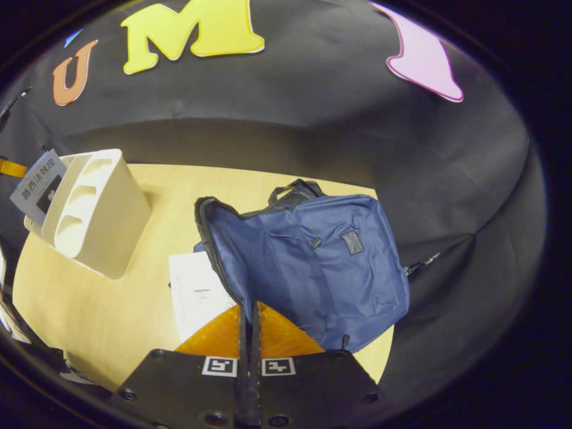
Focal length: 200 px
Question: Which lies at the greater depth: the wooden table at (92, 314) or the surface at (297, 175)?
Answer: surface at (297, 175)

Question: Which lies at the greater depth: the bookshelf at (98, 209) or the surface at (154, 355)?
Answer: bookshelf at (98, 209)

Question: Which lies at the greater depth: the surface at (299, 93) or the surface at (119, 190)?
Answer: surface at (299, 93)

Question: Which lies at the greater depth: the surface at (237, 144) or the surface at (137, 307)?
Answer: surface at (237, 144)

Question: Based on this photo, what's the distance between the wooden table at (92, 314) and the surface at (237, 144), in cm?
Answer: 59.3

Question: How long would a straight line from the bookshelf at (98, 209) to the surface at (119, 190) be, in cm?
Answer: 7.2

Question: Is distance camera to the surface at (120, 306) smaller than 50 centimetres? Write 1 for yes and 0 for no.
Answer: 1

